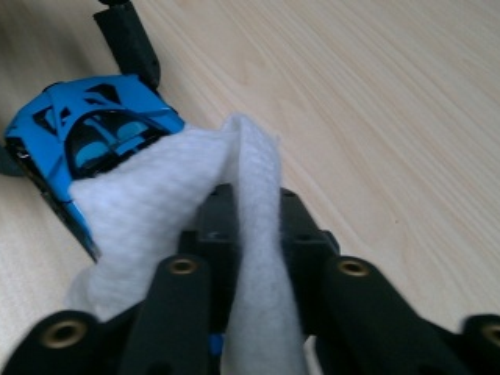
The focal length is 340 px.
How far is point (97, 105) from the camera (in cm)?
14.8
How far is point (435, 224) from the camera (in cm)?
17.7
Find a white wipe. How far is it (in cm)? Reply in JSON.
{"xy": [139, 202], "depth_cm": 9.5}
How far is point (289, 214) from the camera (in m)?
0.09
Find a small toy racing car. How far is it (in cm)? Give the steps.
Position in the image: (97, 117)
Edge pixels: (46, 198), (146, 86)
Apparent size = sqrt((146 - 46)^2 + (198 - 86)^2) = 150 px
True size ≈ 6.6 cm
Depth = focal length * true size / apparent size = 340 * 6.6 / 150 = 15.0 cm
